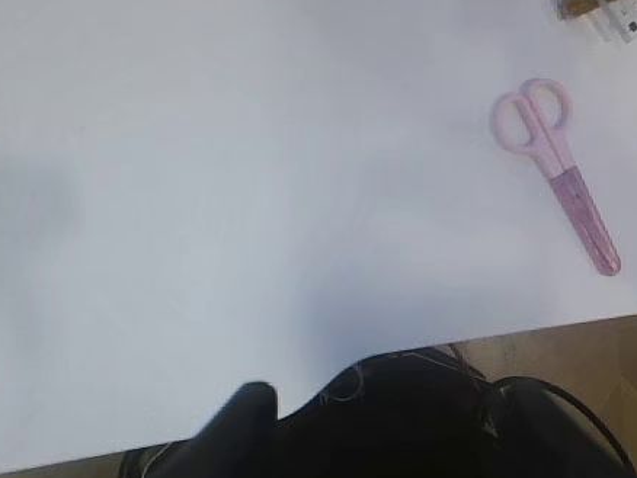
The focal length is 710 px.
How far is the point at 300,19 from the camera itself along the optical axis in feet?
1.225

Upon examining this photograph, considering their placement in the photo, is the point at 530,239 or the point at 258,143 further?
the point at 530,239

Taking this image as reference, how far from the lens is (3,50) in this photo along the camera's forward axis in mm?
336

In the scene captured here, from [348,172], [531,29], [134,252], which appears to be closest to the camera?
[134,252]

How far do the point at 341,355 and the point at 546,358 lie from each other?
103.1 centimetres

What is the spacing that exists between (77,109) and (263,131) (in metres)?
0.086

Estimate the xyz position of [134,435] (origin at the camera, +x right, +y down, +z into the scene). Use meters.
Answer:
(-0.085, 0.091, 0.341)

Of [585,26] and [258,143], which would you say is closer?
[258,143]

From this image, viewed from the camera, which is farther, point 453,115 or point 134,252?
point 453,115

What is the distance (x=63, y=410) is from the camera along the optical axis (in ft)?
1.095

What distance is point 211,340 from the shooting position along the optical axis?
1.156 ft

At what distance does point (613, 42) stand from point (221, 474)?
1.357ft

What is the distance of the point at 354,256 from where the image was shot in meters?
0.374

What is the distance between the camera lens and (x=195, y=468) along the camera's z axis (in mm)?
90

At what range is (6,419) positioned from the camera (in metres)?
0.328

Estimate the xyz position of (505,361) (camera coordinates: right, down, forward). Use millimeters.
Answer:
(339, 222, 1275)

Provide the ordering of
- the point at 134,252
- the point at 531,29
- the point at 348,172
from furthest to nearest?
the point at 531,29 → the point at 348,172 → the point at 134,252

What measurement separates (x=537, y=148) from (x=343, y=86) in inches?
4.68

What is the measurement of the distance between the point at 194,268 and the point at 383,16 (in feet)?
0.550

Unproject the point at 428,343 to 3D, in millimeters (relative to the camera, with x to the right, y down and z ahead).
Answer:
(59, 56, 381)

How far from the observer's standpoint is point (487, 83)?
400mm

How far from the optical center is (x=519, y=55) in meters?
0.407

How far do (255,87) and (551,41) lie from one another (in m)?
0.180
